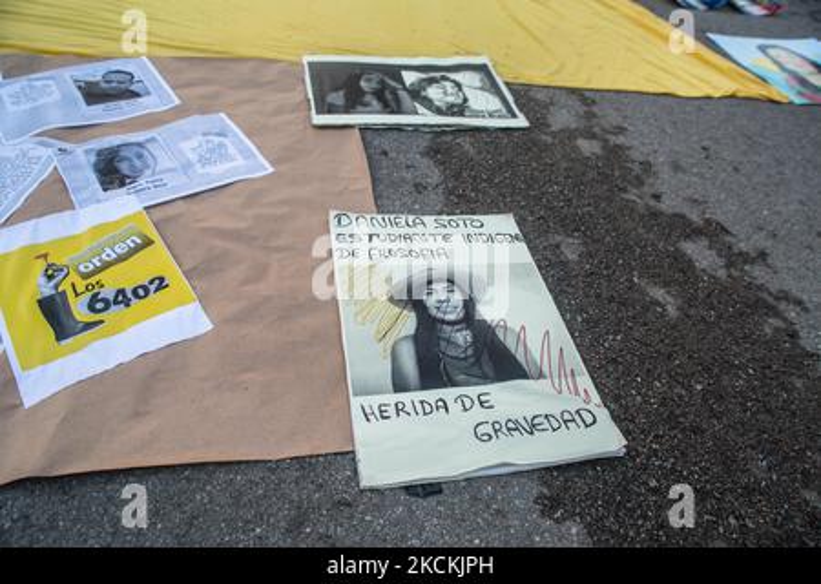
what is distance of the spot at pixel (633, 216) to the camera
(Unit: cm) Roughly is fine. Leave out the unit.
118
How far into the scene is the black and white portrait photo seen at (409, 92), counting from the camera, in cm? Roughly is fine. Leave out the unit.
131
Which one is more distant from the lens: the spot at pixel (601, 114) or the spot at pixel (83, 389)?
spot at pixel (601, 114)
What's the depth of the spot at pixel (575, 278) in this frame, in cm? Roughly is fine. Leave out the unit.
107
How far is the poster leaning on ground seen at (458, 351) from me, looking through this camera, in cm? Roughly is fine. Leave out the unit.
96
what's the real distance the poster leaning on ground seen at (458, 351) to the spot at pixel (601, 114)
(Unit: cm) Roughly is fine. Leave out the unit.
62
